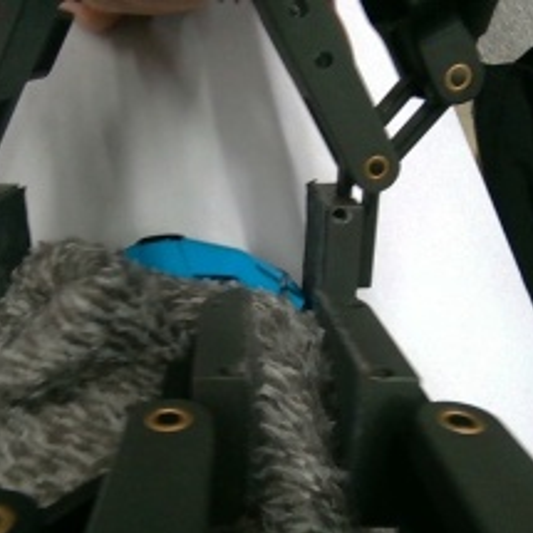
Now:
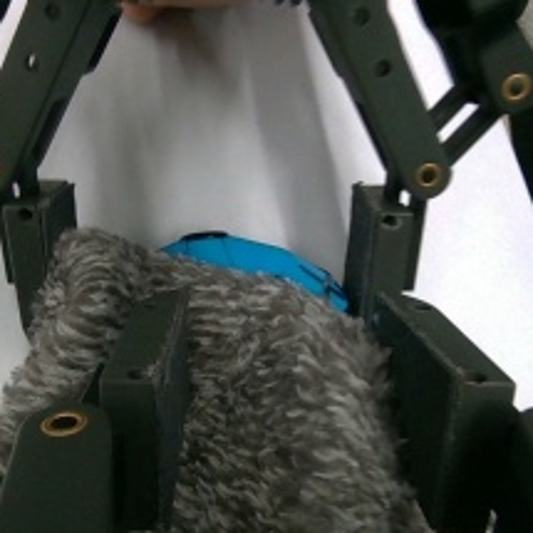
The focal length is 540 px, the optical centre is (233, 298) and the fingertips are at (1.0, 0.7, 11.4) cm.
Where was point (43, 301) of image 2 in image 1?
[4, 308]
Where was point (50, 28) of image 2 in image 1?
out of view
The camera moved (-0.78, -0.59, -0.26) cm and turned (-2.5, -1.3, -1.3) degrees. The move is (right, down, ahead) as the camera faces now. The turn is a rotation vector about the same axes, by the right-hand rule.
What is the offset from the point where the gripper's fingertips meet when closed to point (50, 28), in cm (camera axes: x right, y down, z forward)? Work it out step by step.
In image 1: out of view, so can't triangulate
Depth by eye ≈ 9.9 cm
Right of the camera = (x - centre x) × depth / focal length = (50 - 233) × 9.9 / 540 = -3.4 cm
Down from the camera = (y - centre y) × depth / focal length = (28 - 298) × 9.9 / 540 = -5.0 cm
Offset = (right, down, depth) - fingertips = (-3.4, -5.0, 9.9) - (1.0, 0.7, 11.4) = (-4.4, -5.7, -1.5) cm
If I closed now, would that point be between the fingertips? no
